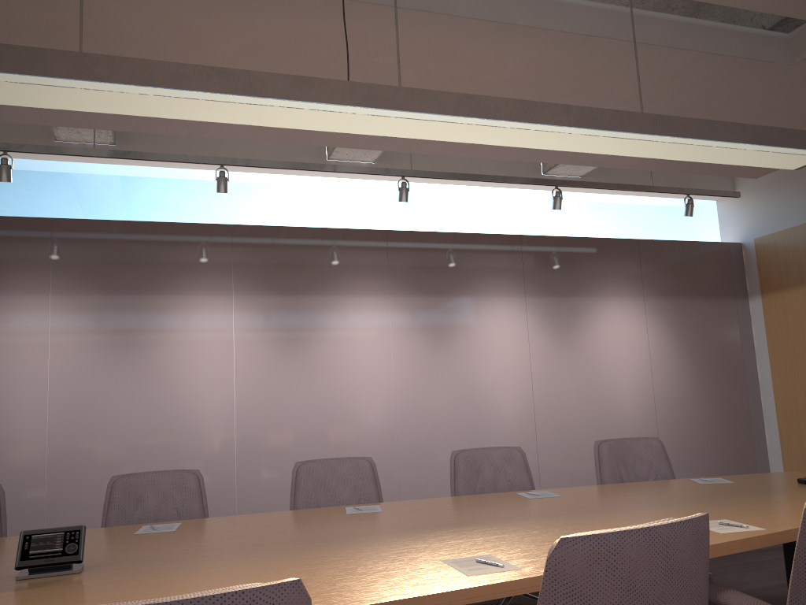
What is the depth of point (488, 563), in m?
2.075
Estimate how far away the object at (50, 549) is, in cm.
228.9
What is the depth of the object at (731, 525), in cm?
247.2
